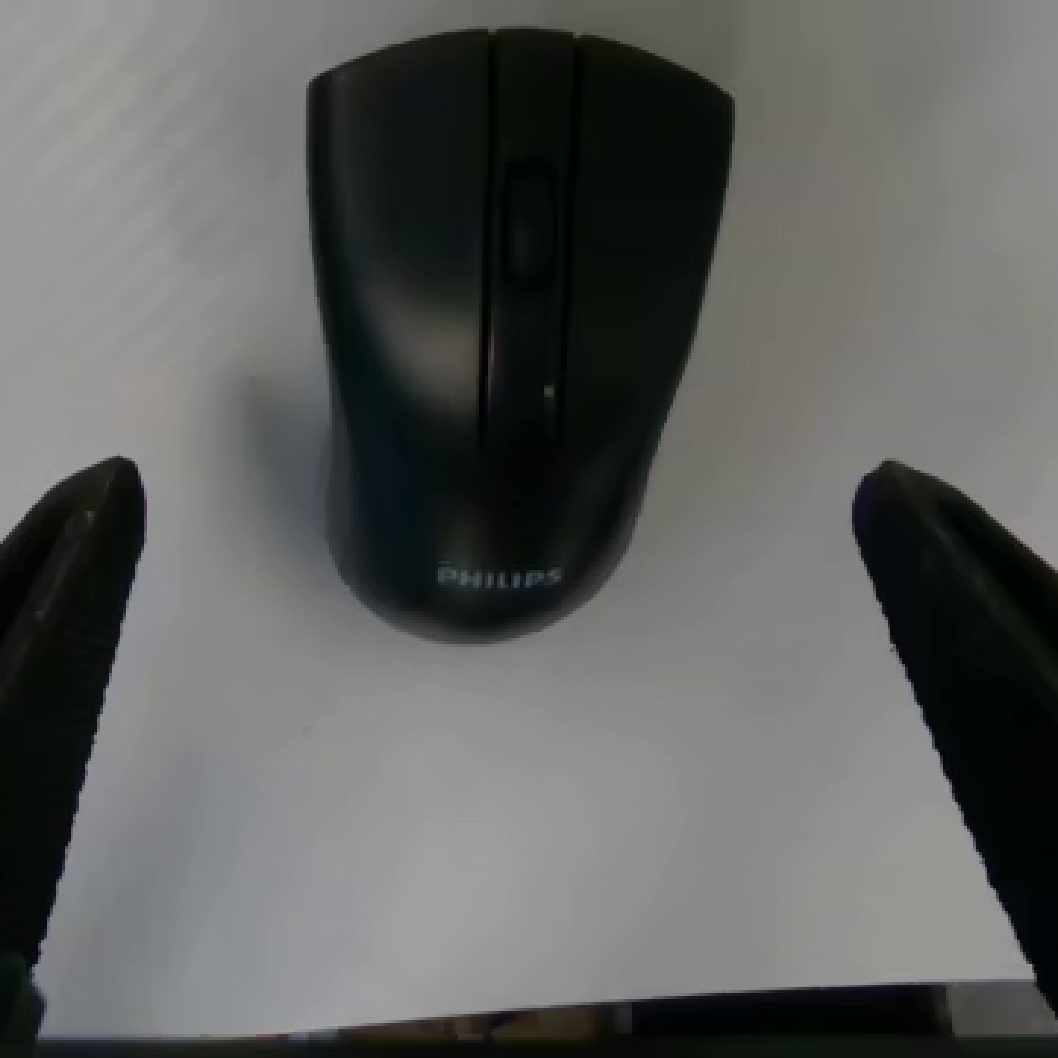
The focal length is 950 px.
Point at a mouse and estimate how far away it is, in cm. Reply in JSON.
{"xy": [518, 148], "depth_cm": 12.3}
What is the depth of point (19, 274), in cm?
15.3
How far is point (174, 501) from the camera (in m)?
0.179
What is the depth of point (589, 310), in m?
0.131
